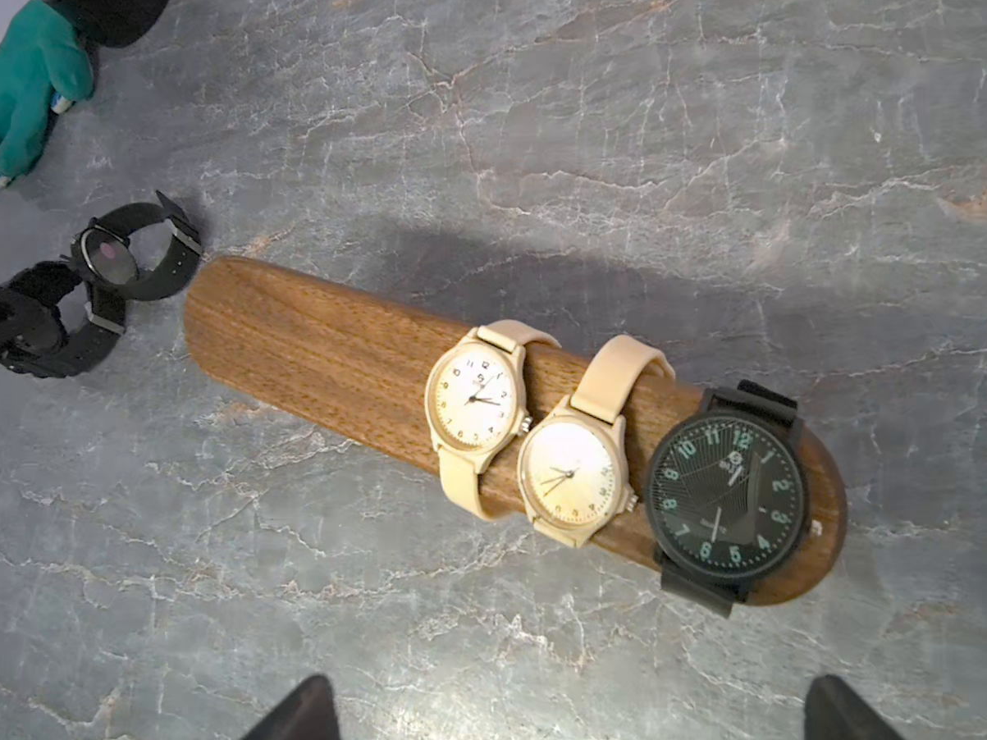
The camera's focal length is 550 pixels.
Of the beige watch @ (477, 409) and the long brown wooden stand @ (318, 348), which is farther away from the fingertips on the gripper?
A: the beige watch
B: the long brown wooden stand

B

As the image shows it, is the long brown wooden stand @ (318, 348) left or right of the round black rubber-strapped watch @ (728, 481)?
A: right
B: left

B

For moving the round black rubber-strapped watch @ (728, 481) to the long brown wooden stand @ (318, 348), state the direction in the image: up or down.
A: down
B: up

B

